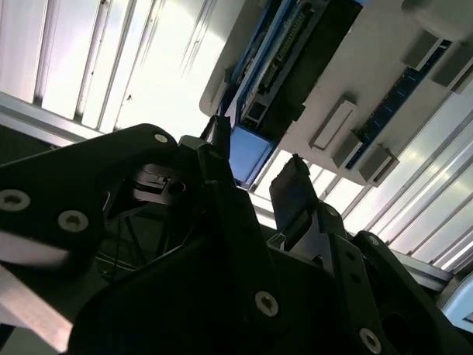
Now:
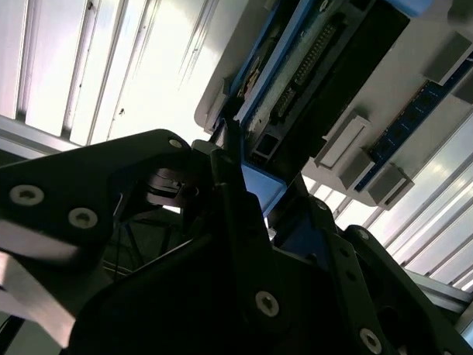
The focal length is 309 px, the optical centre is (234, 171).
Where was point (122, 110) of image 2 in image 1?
[130, 96]
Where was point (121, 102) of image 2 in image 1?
[129, 89]
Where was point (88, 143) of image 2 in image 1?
[98, 125]
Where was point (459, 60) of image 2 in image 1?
[432, 48]
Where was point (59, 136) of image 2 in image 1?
[72, 120]
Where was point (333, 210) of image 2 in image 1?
[324, 189]
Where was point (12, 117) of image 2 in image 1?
[30, 101]
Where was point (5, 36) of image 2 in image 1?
[25, 29]
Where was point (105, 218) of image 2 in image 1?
on the gripper
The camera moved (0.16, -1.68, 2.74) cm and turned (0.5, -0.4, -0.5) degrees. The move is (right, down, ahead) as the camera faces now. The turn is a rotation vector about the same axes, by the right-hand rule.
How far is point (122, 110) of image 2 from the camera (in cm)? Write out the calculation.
In image 1: (130, 96)
Lens distortion: small
Corrected for the turn = (130, 96) rotated by (-0.5, 0.4, 0.5) degrees = (133, 98)
Disparity in y = 98 - 110 = -12 px
Pixels from centre = 98 - 171 = -73 px
Depth = (focal length × move down - pixels from centre × move ahead) / disparity = (309 × (-1.68) - (-73) × 2.74) / (-12) = (-519.12 - (-200.02)) / (-12) = -319.1 / (-12) = 26.6 cm
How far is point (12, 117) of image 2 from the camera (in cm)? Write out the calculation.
In image 1: (30, 101)
Lens distortion: small
Corrected for the turn = (30, 101) rotated by (-0.5, 0.4, 0.5) degrees = (34, 102)
Disparity in x = 34 - 12 = 22 px
Pixels from centre = 34 - 234 = -200 px
Depth = (focal length × move right - pixels from centre × move ahead) / disparity = (309 × 0.16 - (-200) × 2.74) / 22 = (49.44 - (-548)) / 22 = 597.44 / 22 = 27.2 cm
